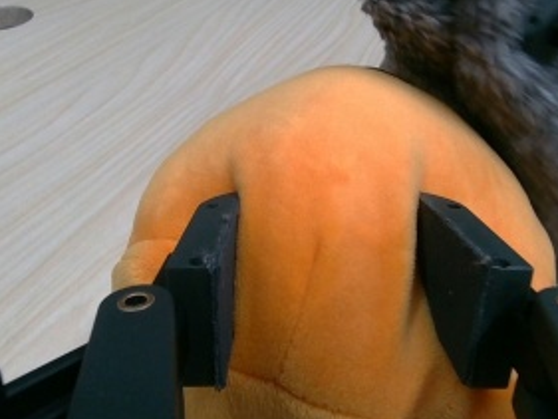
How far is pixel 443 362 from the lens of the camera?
8.4 centimetres

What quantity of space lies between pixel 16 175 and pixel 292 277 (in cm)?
20.5

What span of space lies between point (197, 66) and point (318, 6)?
15.6 centimetres

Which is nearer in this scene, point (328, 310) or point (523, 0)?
point (328, 310)

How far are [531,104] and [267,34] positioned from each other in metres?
0.277

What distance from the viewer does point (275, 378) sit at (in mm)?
87

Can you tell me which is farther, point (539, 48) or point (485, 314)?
point (539, 48)

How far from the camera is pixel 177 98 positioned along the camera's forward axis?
0.287 m

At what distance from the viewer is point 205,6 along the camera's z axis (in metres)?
0.392

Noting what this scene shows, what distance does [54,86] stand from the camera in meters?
0.293

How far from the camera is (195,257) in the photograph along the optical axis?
2.86 inches

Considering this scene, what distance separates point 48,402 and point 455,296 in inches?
2.69

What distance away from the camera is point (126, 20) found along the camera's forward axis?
1.202ft

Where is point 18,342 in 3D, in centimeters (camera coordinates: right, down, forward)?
(-10.0, 5.1, 16.9)

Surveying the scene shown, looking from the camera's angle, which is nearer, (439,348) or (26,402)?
(26,402)

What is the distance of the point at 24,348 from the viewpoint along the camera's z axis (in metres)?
0.167

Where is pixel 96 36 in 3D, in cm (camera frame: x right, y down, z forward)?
(-14.7, -13.9, 34.6)
